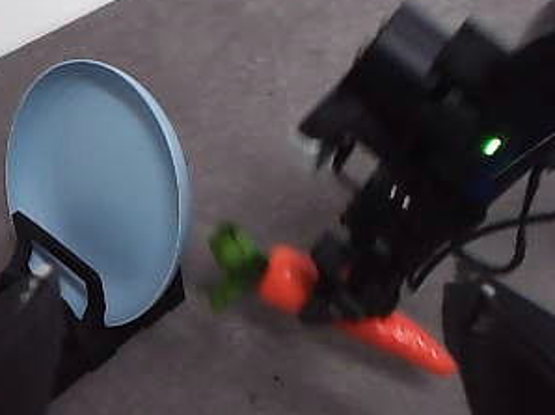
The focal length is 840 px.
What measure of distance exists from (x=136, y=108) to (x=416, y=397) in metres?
0.29

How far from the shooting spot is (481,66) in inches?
18.18

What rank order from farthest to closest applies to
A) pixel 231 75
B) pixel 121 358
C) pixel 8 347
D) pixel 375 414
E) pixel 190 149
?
1. pixel 231 75
2. pixel 190 149
3. pixel 121 358
4. pixel 375 414
5. pixel 8 347

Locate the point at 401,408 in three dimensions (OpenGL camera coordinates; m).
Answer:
(0.086, -0.139, -0.611)

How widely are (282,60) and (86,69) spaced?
34.4cm

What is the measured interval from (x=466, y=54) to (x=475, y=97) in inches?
0.97

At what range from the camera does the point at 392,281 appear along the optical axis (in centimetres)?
54.7

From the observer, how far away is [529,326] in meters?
0.11

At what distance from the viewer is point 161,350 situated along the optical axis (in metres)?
0.65

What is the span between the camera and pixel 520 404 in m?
0.11

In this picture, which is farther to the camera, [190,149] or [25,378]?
[190,149]

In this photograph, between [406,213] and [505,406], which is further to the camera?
[406,213]

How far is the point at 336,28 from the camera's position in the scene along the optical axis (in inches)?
38.46

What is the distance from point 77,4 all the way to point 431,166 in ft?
2.18

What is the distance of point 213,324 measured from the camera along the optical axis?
2.197ft

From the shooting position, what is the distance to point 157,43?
969mm

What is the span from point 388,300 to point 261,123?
13.34 inches

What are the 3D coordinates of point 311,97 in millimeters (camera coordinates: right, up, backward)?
(36, 115, -880)

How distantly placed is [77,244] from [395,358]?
0.26 meters

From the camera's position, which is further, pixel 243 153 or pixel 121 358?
pixel 243 153

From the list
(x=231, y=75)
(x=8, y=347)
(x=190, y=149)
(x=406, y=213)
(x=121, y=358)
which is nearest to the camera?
(x=8, y=347)

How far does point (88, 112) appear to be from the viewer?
2.128 ft

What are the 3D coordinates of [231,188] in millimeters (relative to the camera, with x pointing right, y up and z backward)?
(-42, 17, -784)
